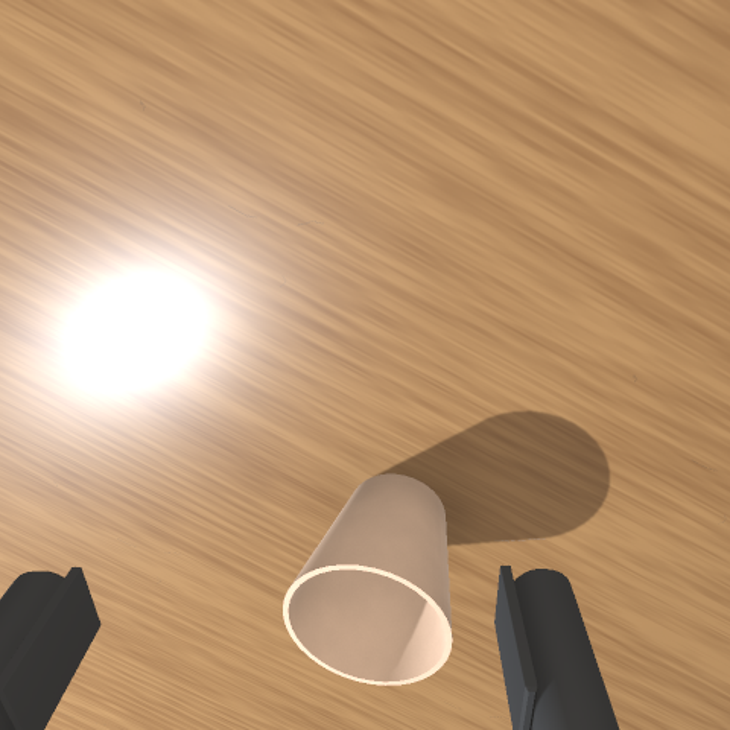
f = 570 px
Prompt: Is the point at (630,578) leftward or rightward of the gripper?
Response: My answer: right.

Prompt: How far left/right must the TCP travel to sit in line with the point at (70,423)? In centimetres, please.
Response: Approximately 19.6 centimetres to the left.

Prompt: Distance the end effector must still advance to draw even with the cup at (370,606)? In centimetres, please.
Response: 15.9 centimetres.

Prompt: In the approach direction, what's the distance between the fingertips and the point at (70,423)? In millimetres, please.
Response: The point at (70,423) is 241 millimetres ahead.

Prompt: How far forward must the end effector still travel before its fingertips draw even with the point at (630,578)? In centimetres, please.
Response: Roughly 17.5 centimetres.

